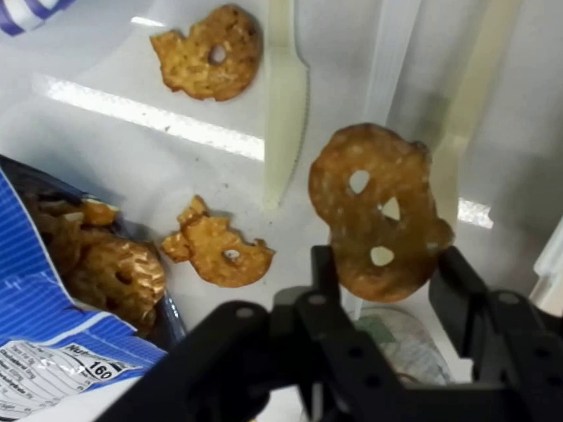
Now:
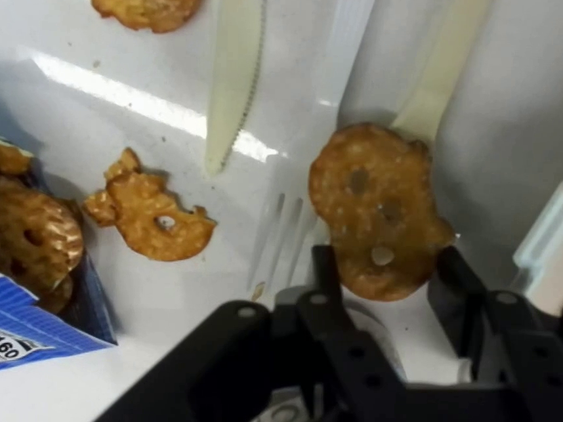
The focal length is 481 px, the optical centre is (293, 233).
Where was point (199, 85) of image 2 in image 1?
[255, 140]
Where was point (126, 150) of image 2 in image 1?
[195, 197]
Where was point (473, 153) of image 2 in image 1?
[493, 178]
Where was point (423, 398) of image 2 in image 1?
on the gripper
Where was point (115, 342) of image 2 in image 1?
hidden
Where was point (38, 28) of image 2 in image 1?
[117, 103]
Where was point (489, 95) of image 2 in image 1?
[504, 130]
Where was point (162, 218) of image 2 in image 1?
[228, 252]
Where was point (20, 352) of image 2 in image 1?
[113, 373]
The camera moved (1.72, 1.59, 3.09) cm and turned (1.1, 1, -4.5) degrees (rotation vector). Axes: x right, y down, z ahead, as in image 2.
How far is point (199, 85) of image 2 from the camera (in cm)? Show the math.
In image 1: (255, 140)
Lens distortion: small
With the camera's turn undone = (255, 140) rotated by (-1.1, -1, 4.5) degrees = (254, 146)
Disparity in y = 146 - 85 = 61 px
Pixels from centre = 146 - 233 = -87 px
Depth = (focal length · move down - pixels from centre · move ahead) / disparity = (481 · 1.59 - (-87) · 3.09) / 61 = (764.79 - (-268.83)) / 61 = 1033.62 / 61 = 16.9 cm
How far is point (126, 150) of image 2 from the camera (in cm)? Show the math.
In image 1: (195, 197)
Lens distortion: small
With the camera's turn undone = (195, 197) rotated by (-1.1, -1, 4.5) degrees = (189, 198)
Disparity in x = 189 - 126 = 63 px
Pixels from centre = 189 - 293 = -104 px
Depth = (focal length · move right - pixels from centre · move ahead) / disparity = (481 · 1.72 - (-104) · 3.09) / 63 = (827.32 - (-321.36)) / 63 = 1148.68 / 63 = 18.2 cm
